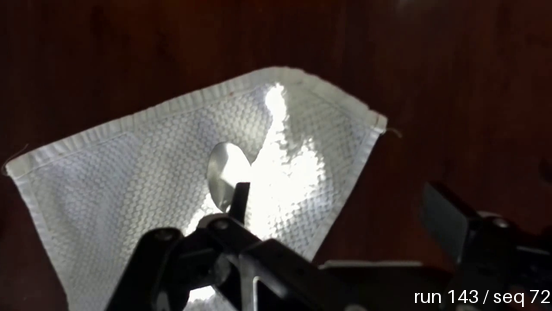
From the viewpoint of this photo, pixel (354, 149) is 0.21 meters away.
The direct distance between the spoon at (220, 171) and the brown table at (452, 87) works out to 0.17 meters.
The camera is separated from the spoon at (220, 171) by 0.22 meters.
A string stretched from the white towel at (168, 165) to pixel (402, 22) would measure 0.19 meters.
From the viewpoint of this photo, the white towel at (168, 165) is 0.23 meters away.
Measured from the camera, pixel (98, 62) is 0.23 meters away.
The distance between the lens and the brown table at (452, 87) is 0.21 meters.
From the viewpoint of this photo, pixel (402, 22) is 0.21 meters away.
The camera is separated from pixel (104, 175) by 0.23 meters.
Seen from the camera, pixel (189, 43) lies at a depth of 0.22 meters.
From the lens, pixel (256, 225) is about 0.23 meters away.
